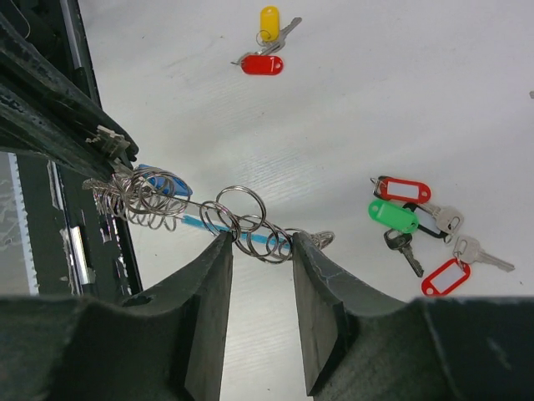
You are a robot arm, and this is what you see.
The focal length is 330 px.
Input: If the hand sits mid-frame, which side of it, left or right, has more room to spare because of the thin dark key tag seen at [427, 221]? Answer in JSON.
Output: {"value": "left"}
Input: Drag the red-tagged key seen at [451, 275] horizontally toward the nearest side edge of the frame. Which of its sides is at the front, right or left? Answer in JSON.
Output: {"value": "right"}
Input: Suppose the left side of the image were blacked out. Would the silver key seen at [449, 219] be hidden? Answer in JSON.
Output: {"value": "no"}
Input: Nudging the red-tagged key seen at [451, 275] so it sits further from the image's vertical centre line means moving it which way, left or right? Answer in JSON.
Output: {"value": "right"}
